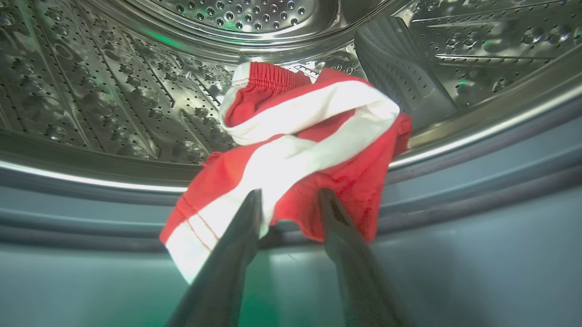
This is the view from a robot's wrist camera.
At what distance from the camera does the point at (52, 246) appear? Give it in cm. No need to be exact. About 10 centimeters
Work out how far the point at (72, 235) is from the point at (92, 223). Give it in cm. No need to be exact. About 1 centimeter
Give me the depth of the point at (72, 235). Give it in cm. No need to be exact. About 10 centimeters
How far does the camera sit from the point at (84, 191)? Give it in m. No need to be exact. About 0.12 meters
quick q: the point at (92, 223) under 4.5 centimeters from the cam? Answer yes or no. No
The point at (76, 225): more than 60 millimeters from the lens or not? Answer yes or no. Yes
